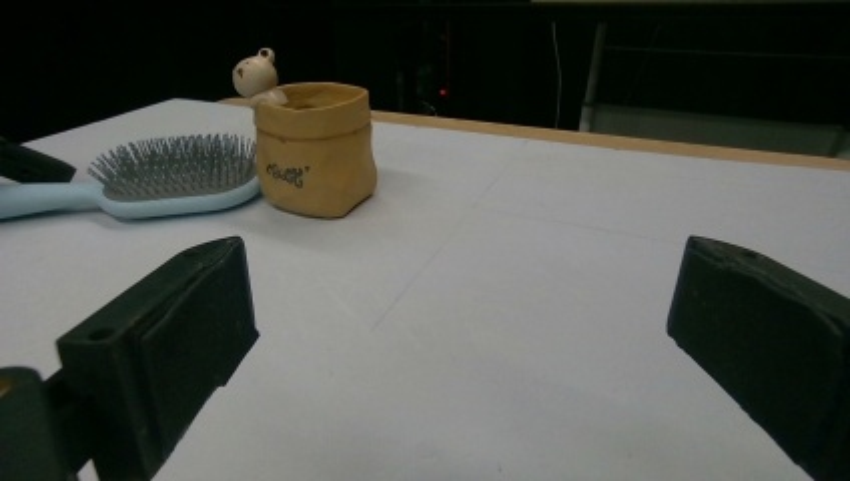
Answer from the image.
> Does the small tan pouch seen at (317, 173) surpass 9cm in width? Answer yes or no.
No.
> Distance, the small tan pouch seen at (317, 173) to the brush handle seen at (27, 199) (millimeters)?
215mm.
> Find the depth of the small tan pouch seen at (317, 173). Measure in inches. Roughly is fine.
11in.
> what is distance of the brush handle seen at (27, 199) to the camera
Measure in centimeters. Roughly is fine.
31cm.
